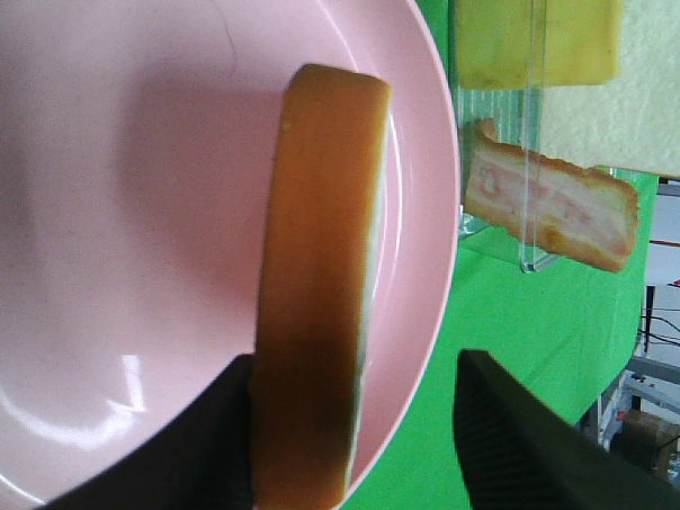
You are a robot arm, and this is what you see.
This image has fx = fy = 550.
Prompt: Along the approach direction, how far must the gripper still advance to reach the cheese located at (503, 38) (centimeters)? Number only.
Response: 17.2

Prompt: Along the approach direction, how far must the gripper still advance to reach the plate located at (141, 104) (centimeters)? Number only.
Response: 6.0

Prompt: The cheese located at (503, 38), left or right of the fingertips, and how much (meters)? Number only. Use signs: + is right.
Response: 0.069

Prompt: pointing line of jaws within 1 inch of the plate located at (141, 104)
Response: no

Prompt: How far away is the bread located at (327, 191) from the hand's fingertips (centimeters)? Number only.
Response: 5.0

